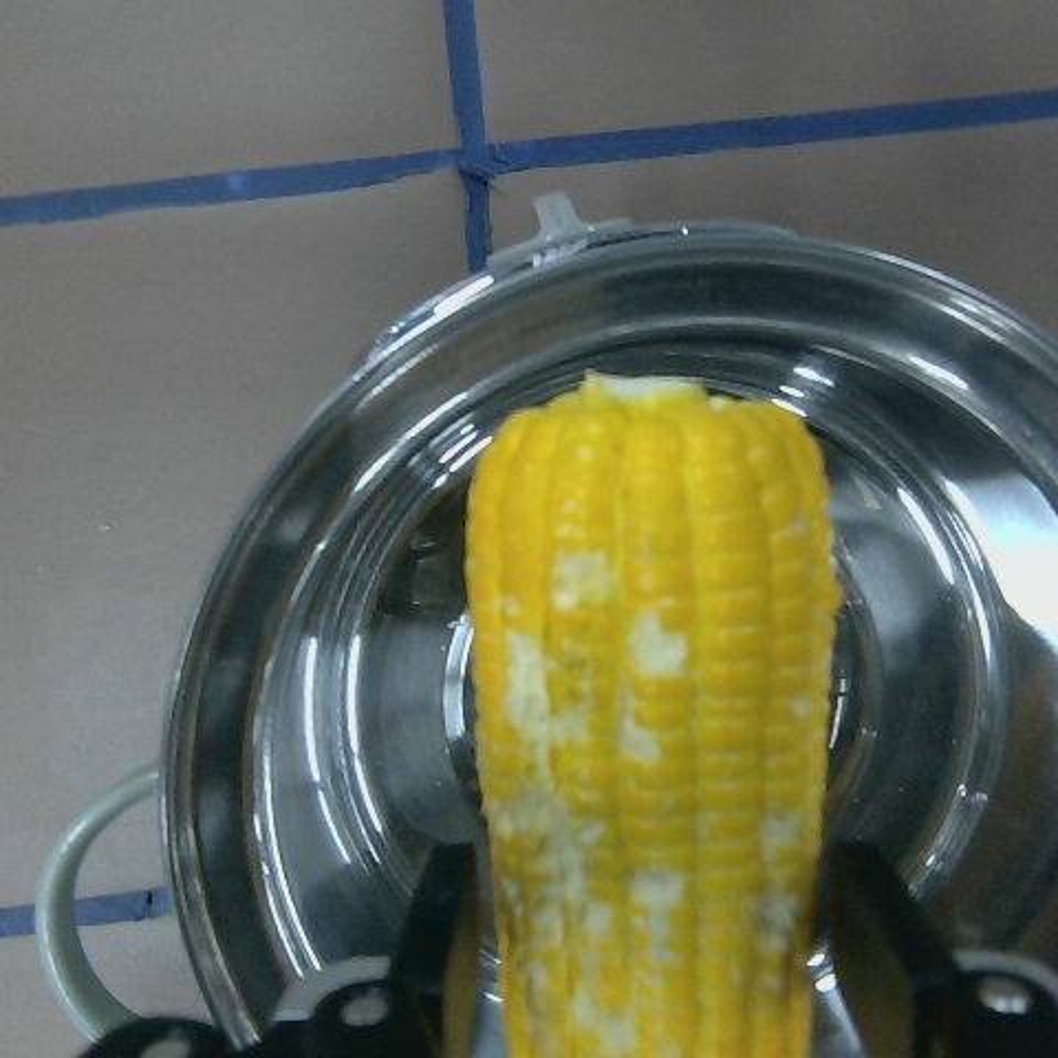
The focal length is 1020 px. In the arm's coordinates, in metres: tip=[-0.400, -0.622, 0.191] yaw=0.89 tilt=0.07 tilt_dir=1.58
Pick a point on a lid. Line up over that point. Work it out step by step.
Lid: at (1017, 761)
Where the gripper would land: (649, 899)
Error right in the image ≈ 0.116 m
Error up in the image ≈ -0.014 m, ignoring height (the point only appears above the landing spot because of the viewpoint)
Image right, in the arm's axes = (cos(yaw), sin(yaw)) = (cos(0.89), sin(0.89)) = (0.629, 0.777)
Image up, in the arm's axes = (-sin(yaw), cos(yaw)) = (-0.777, 0.629)
Move = error right * image right + error up * image up = 0.116 * (0.629, 0.777) + (-0.014) * (-0.777, 0.629) = (0.084, 0.081) m
New position = tip + move = (-0.400, -0.622) + (0.084, 0.081) = (-0.316, -0.541) m
Distance to move = sqrt(0.084^2 + 0.081^2) = 0.117 m
Lined up before the move (within 0.02 m)? 0.117 >= 0.02, so no
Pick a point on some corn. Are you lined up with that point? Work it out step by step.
Corn: at (655, 589)
Where the gripper would land: (649, 899)
Error right in the image ≈ 0.000 m
Error up in the image ≈ 0.051 m
Image right, in the arm's axes = (cos(yaw), sin(yaw)) = (cos(0.89), sin(0.89)) = (0.629, 0.777)
Image up, in the arm's axes = (-sin(yaw), cos(yaw)) = (-0.777, 0.629)
Move = error right * image right + error up * image up = 0.000 * (0.629, 0.777) + 0.051 * (-0.777, 0.629) = (-0.040, 0.032) m
New position = tip + move = (-0.400, -0.622) + (-0.040, 0.032) = (-0.440, -0.590) m
Distance to move = sqrt((-0.040)^2 + 0.032^2) = 0.051 m
Lined up (within 0.02 m)? 0.051 >= 0.02, so no
